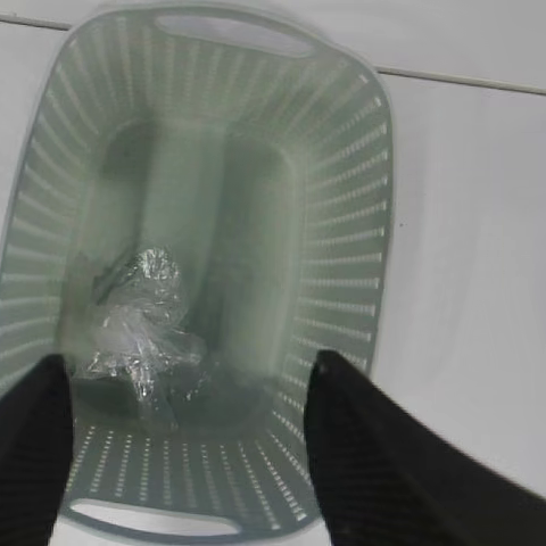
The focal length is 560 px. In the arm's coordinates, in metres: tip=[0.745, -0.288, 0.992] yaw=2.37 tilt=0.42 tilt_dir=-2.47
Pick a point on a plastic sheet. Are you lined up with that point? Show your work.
Plastic sheet: pixel (139, 330)
Spot straight below the gripper: (161, 299)
Offset right in the picture ≈ -0.012 m
Offset up in the picture ≈ -0.015 m
Picture right, in the arm's axes = (cos(yaw), sin(yaw)) = (cos(2.37), sin(2.37)) = (-0.717, 0.697)
Picture up, in the arm's axes = (-sin(yaw), cos(yaw)) = (-0.697, -0.717)
Move = offset right × picture right + offset up × picture up = -0.012 × (-0.717, 0.697) + (-0.015) × (-0.697, -0.717) = (0.019, 0.002) m
New position = tip + move = (0.745, -0.288) + (0.019, 0.002) = (0.764, -0.286) m
Distance to move = √(0.019² + 0.002²) = 0.019 m
Lined up (within 0.02 m)? 0.019 < 0.02, so yes
